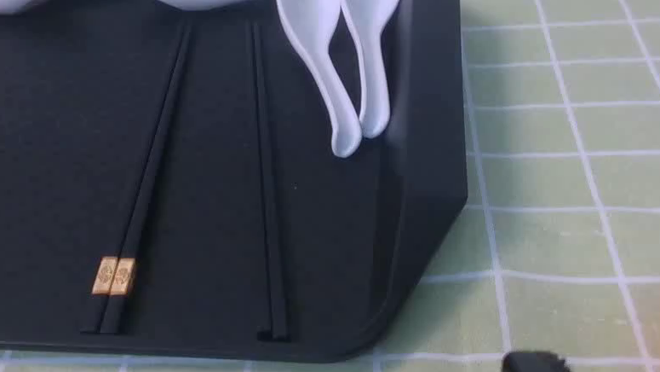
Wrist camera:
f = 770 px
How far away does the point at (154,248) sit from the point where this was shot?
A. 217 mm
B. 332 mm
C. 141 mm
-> B. 332 mm
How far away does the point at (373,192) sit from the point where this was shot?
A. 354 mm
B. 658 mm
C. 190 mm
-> A. 354 mm
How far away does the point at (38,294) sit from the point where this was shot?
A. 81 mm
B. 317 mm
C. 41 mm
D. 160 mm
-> B. 317 mm
